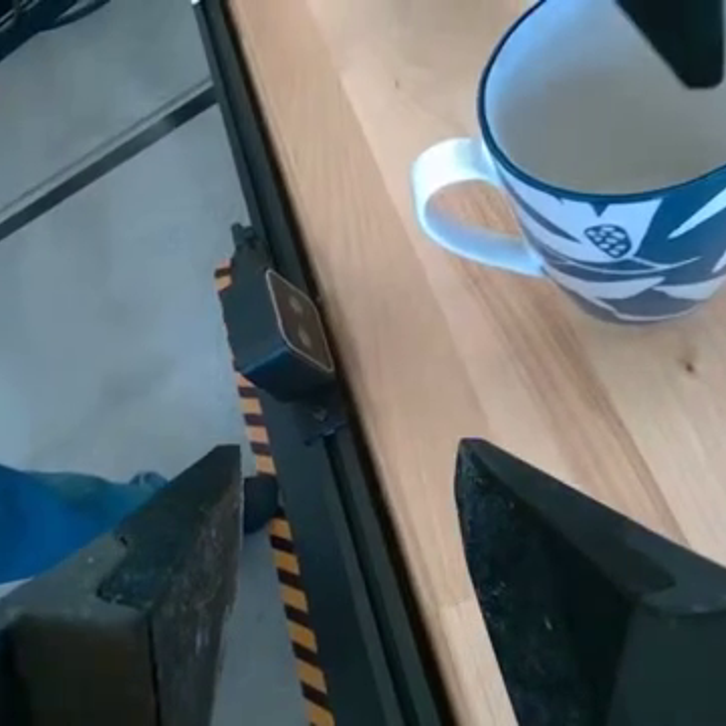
Prompt: Turned a quarter turn clockwise, would the blue mug near column 626, row 243 sit above the white handle near column 456, row 162 in the picture?
Response: no

Prompt: If the blue mug near column 626, row 243 were moved halfway toward the white handle near column 456, row 162, would it then be right of the white handle near column 456, row 162 in the camera's view?
Response: yes

